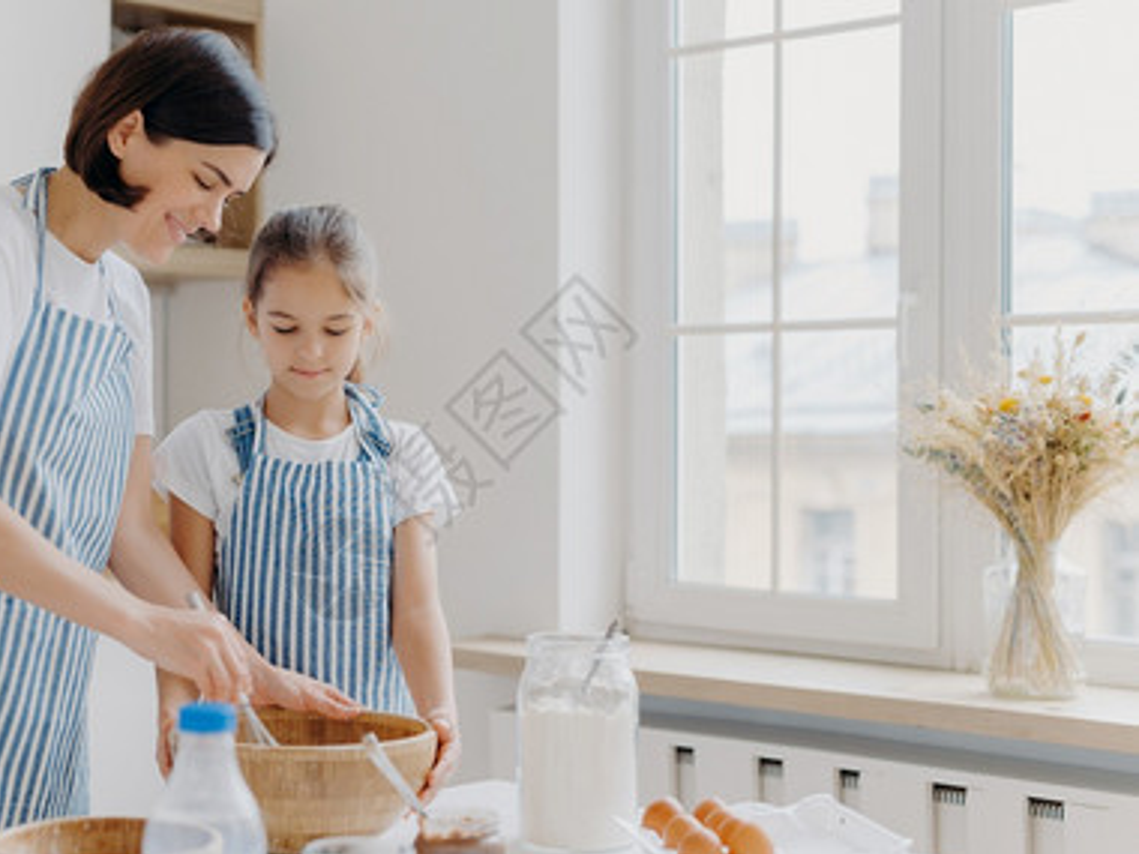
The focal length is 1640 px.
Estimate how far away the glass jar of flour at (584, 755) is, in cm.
143.5
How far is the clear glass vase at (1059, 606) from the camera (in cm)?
228.3
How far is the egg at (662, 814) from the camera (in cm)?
139.3
